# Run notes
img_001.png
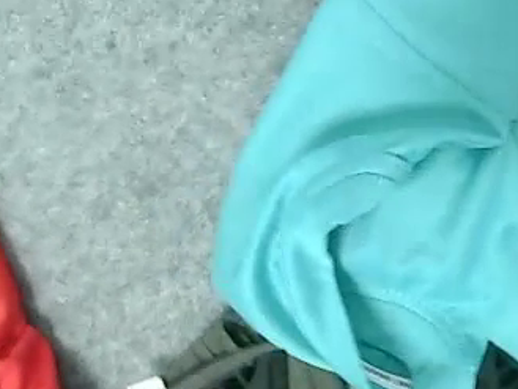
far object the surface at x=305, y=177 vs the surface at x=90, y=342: The surface at x=90, y=342.
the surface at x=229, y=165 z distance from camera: 29.3 cm.
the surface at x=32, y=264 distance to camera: 33.2 cm.
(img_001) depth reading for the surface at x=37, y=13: 33.5 cm.
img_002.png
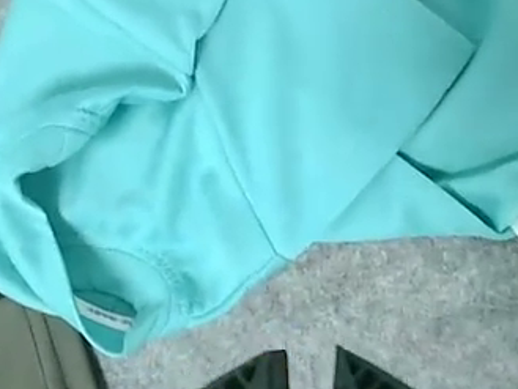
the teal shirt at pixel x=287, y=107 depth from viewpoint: 26.1 cm.
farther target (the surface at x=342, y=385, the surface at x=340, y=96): The surface at x=340, y=96.
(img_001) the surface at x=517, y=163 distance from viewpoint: 22.9 cm.
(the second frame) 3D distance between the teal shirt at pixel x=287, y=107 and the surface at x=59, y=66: 8.9 cm.
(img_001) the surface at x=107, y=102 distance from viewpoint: 31.9 cm.
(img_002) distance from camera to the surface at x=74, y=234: 28.9 cm.
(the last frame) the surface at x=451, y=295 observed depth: 26.2 cm.
